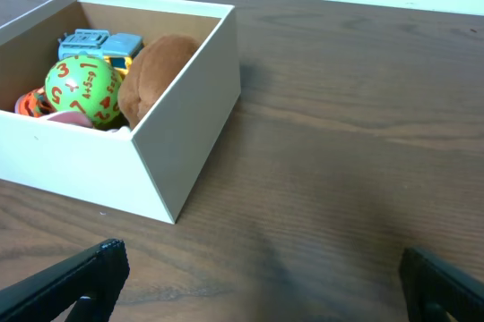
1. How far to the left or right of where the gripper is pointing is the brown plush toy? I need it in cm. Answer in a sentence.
Measured sideways from the fingers, the position of the brown plush toy is 8.7 cm left.
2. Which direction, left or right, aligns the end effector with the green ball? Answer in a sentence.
To grasp the green ball, the jaws have to slide left.
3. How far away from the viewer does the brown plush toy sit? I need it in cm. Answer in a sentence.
As far as I can tell, the brown plush toy is 24.5 cm from the camera.
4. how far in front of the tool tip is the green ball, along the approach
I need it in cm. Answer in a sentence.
Projected onto the approach axis, the distance from the fingertips to the green ball comes to 18.8 cm.
